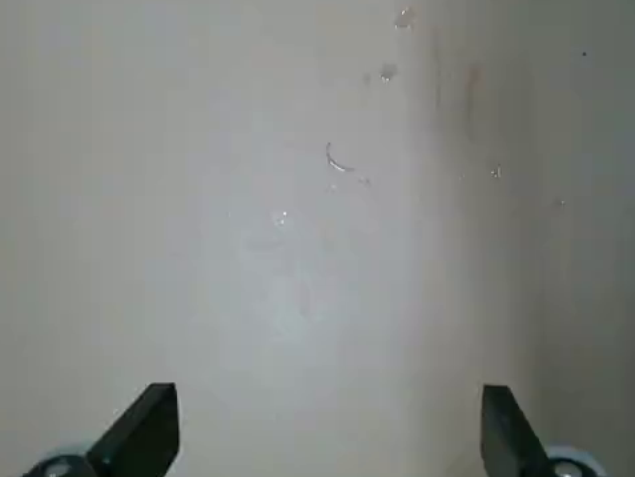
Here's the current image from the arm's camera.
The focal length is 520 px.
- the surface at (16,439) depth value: 665 mm
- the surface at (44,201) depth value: 591 mm
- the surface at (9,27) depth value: 554 mm
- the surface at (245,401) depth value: 613 mm
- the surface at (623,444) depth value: 557 mm
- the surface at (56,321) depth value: 622 mm
